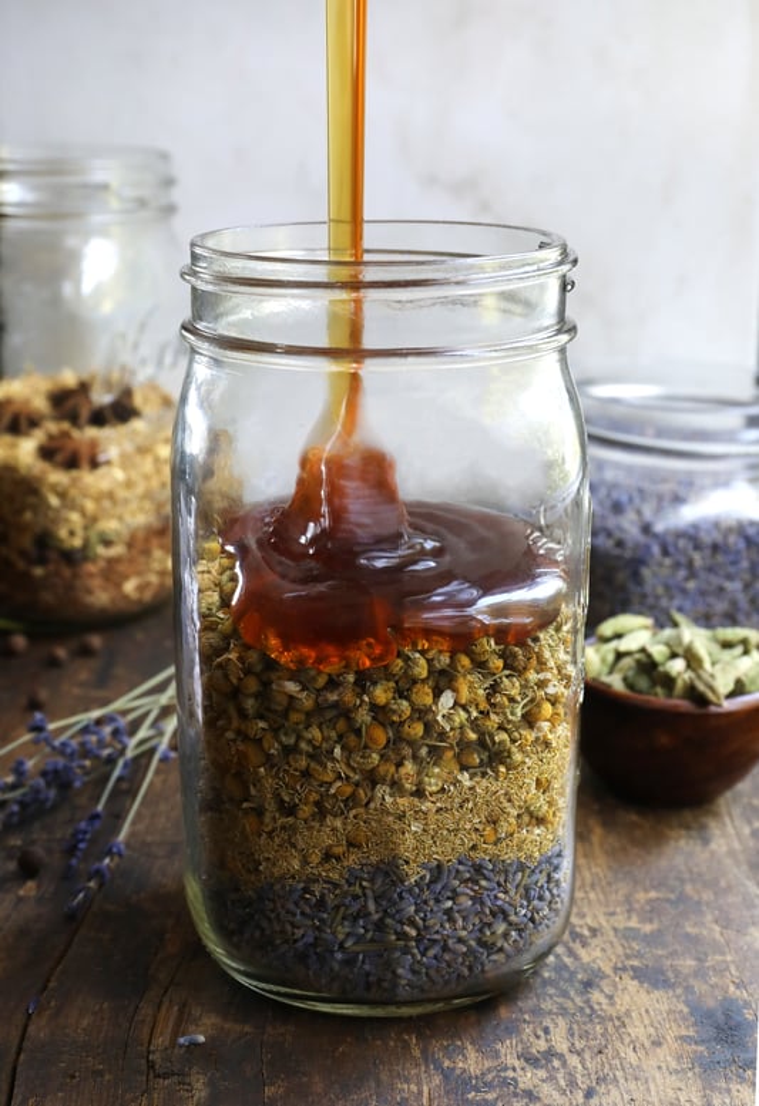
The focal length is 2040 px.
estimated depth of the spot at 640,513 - 0.649 metres
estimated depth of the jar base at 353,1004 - 0.470 metres
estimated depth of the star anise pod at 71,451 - 0.684 metres
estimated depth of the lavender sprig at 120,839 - 0.555 metres
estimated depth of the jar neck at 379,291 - 0.444 metres
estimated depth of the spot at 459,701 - 0.455 metres
